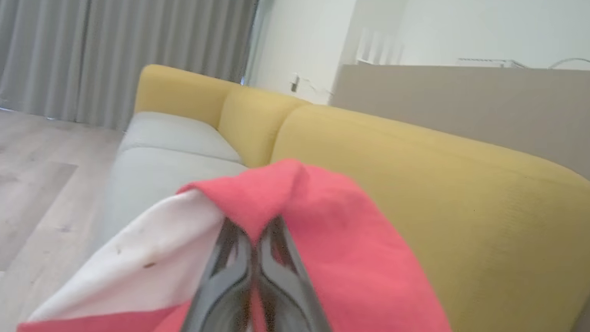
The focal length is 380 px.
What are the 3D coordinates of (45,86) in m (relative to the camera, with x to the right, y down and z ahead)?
(-2.223, -0.718, 3.149)

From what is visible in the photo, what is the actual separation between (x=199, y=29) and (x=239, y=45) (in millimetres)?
407

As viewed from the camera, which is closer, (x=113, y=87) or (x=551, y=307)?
(x=551, y=307)

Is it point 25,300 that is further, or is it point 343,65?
point 343,65

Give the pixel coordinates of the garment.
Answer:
(359, 293)

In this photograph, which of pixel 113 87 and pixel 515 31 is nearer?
pixel 515 31

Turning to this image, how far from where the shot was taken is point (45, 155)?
215.5cm

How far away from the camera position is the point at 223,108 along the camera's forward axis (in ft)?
9.023

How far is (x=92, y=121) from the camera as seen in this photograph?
335.3cm

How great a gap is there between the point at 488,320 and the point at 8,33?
3.863 meters

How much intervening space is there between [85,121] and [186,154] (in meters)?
2.432

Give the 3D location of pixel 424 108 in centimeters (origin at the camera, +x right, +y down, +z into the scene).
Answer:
(43.4, -19.4, 134.2)

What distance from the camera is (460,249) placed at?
2.283 feet

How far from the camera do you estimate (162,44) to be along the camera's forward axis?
343.2cm

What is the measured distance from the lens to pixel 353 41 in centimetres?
193.2

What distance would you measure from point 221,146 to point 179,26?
80.82 inches

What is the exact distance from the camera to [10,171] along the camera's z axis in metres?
1.730

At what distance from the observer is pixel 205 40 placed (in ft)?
11.698
